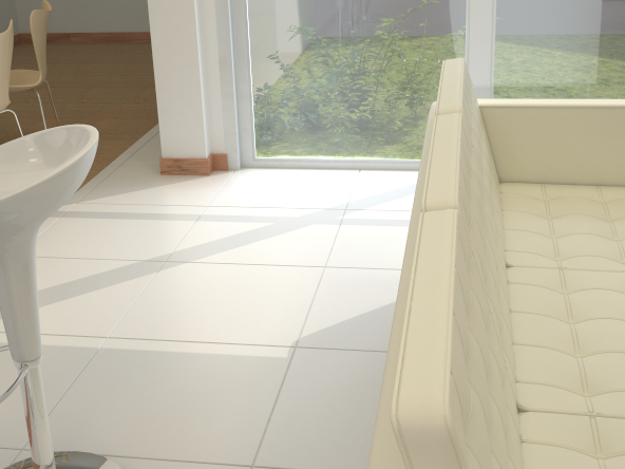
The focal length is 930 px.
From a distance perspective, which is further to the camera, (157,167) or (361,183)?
(157,167)

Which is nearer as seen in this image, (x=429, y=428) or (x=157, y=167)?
(x=429, y=428)

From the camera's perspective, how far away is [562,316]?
8.24ft

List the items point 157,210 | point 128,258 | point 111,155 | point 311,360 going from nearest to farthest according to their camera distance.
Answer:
point 311,360 → point 128,258 → point 157,210 → point 111,155

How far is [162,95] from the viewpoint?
5035mm

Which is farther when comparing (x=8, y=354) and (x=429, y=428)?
(x=8, y=354)

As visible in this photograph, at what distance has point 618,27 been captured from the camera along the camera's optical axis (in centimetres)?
469

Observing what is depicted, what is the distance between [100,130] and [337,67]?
195 cm

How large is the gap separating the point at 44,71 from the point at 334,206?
2043 mm

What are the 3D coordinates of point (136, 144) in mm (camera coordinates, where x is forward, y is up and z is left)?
(5800, 564, 1097)

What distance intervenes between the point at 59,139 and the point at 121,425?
0.99 m

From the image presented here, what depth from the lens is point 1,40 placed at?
182 inches

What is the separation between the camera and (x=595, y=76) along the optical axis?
4.79 m

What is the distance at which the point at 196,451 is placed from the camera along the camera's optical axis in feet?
8.97

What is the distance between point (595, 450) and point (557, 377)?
0.87 feet

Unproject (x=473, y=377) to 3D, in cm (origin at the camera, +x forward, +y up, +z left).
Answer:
(154, -23, -26)

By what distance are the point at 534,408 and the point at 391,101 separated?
3.14 m

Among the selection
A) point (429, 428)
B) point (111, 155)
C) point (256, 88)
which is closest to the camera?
point (429, 428)

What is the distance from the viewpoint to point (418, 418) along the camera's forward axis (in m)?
1.22

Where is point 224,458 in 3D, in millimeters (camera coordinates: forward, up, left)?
(2698, -643, 253)

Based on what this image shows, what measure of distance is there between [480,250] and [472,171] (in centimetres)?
39

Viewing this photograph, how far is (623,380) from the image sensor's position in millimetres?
2177

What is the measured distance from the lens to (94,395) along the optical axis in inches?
120
